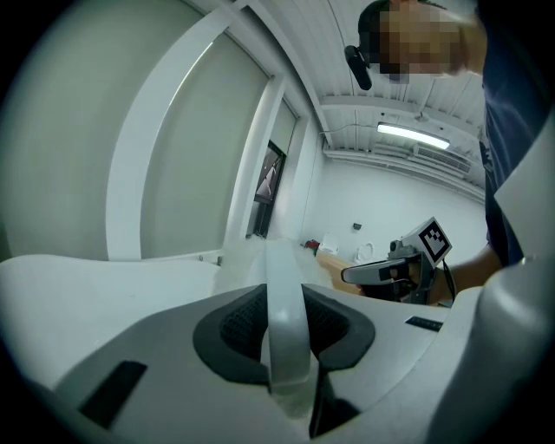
Question: Say the depth of point (357, 117). In cm, please. No need to be exact. Don't use digits.
Answer: one hundred sixty-nine centimetres

Question: Compute the depth of point (307, 185) in camera coordinates. In cm, please. No need to be exact. Don't use digits.
Answer: two hundred thirty-five centimetres

Question: Depth to point (367, 211), please. In cm, please. No need to be exact. Don't use digits.
Answer: two hundred sixty-one centimetres

Question: Which one is more in the foreground, point (314, 227) or point (244, 139)?
Answer: point (244, 139)

Question: I'd like the distance from the camera to point (362, 257). In cm, please. No need to be exact. Don't use digits.
Answer: two hundred thirty-seven centimetres

